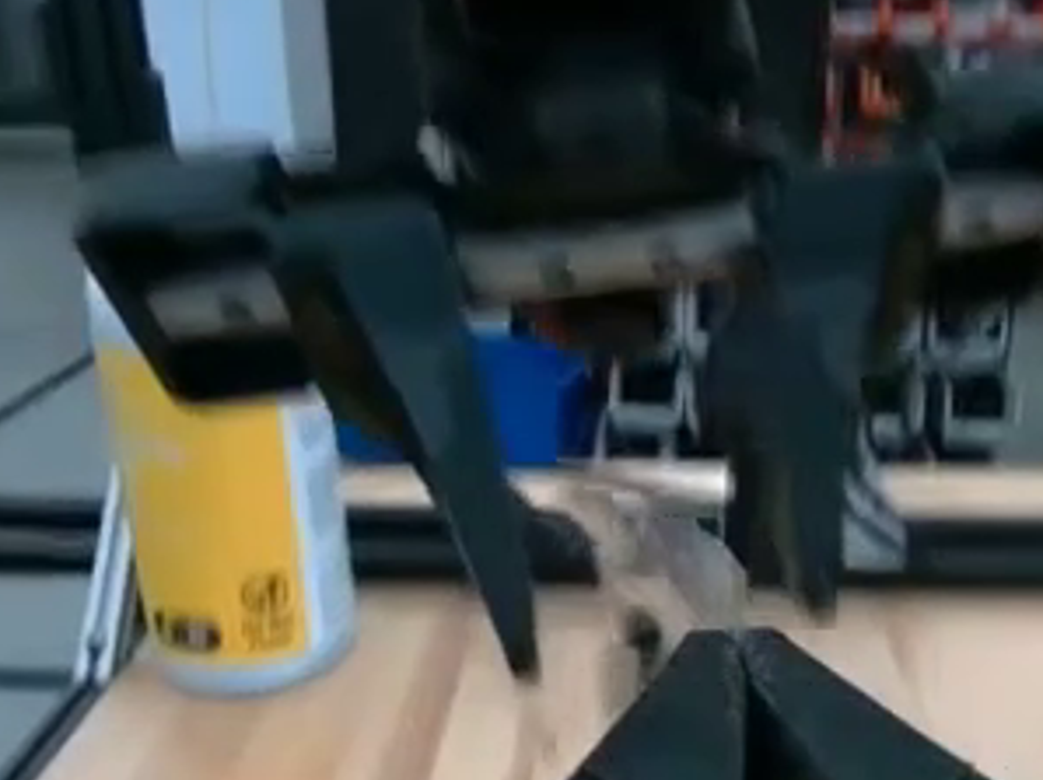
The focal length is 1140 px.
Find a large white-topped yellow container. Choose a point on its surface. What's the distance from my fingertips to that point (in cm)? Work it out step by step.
Where the fingertips would meet: at (726, 674), depth ≈ 10.9 cm
Large white-topped yellow container: at (229, 463), depth ≈ 53.3 cm
Ahead = object depth − fingertip depth = 53.3 − 10.9 = 42.4 cm
Right of the fingertips ≈ -19.3 cm
Down from the fingertips ≈ -2.7 cm
Distance = √(ahead² + right² + down²) = √(42.4² + (-19.3)² + (-2.7)²) = 46.7 cm
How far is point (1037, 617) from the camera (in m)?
0.66
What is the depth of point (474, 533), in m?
0.18
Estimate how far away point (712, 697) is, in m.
0.09
